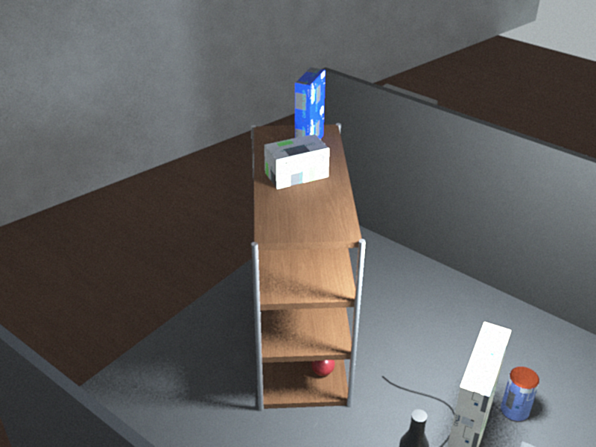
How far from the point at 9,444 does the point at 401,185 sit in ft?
5.838

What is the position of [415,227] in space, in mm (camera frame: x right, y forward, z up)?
(349, 2113, -12)

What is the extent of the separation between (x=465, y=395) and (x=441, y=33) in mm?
4431

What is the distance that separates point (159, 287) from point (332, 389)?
1.815 m

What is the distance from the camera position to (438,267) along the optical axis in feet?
6.893

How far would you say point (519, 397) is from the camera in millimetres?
1607

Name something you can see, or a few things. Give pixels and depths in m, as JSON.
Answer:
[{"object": "box", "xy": [296, 161], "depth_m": 1.513}]

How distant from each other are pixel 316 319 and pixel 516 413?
509 mm

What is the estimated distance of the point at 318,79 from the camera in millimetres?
1588

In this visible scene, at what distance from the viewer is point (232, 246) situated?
3.621 metres

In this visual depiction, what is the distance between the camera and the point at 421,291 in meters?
2.015

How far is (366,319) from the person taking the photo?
1923mm

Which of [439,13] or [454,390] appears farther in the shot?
[439,13]

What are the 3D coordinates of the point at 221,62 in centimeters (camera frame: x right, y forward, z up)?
(-44.9, 416.8, 94.3)

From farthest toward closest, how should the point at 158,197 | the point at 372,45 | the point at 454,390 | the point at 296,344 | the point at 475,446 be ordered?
the point at 372,45, the point at 158,197, the point at 454,390, the point at 296,344, the point at 475,446

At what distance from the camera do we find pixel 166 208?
3882 millimetres

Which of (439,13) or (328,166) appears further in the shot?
(439,13)

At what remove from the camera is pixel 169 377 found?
175.8 cm
